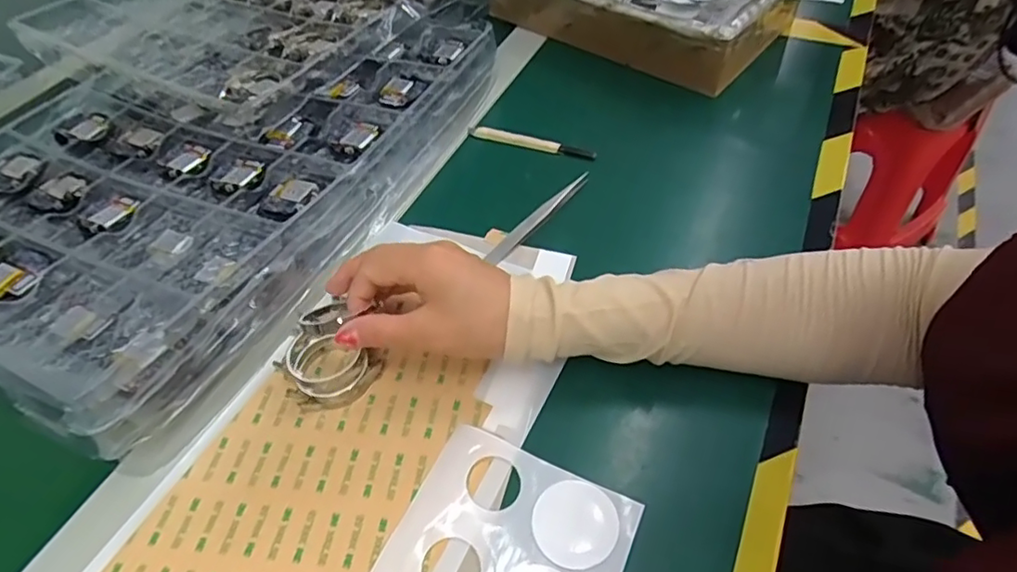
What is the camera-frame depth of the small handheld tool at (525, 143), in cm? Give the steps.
Edge pixels: (470, 130), (596, 156)
Actual span parallel to the image plane ≈ 11.0 cm
Apparent span = √((596 - 470)² + (156 - 130)²) = 129 px
Focal length ≈ 580 px
Distance = focal length × actual span / apparent span = 580 × 11.0 / 129 = 49.5 cm
